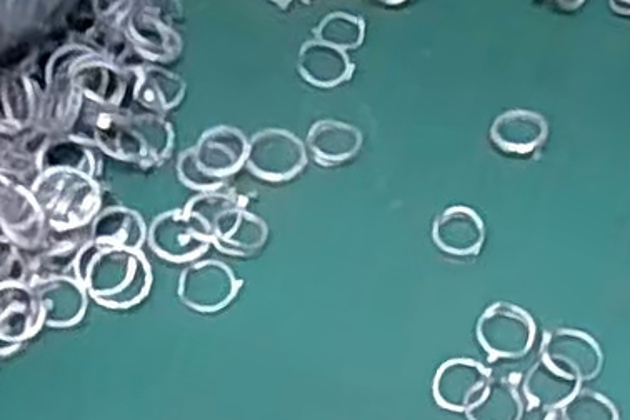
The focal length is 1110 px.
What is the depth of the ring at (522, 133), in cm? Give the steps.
Opposite edges: (487, 133), (549, 133)
Physical span ≈ 2.5 cm
Span in pixels = 549 - 487 = 62 px
Distance = focal length × physical span / span in pixels = 1110 × 2.5 / 62 = 44.8 cm
